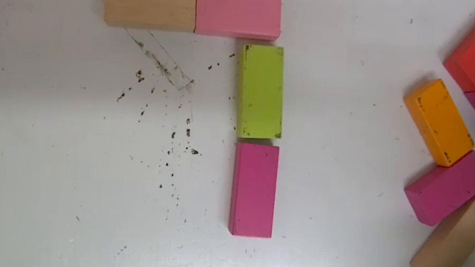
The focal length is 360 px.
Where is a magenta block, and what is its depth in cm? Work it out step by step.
Pixel: (253, 190)
Edges: (233, 187), (275, 192)
Apparent size = √((275 - 233)² + (192 - 187)²) = 42 px
Physical size ≈ 2.9 cm
Depth = focal length · physical size / apparent size = 360 · 2.9 / 42 = 24.9 cm
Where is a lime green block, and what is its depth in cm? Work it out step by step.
Pixel: (261, 73)
Edges: (240, 91), (282, 92)
Apparent size = √((282 - 240)² + (92 - 91)²) = 42 px
Physical size ≈ 3.0 cm
Depth = focal length · physical size / apparent size = 360 · 3.0 / 42 = 25.7 cm
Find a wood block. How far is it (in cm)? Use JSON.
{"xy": [144, 1], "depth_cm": 23.3}
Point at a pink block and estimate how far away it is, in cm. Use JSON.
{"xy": [449, 185], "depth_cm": 27.1}
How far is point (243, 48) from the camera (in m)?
0.243
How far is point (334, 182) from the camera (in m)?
0.268
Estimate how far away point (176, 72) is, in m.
0.249
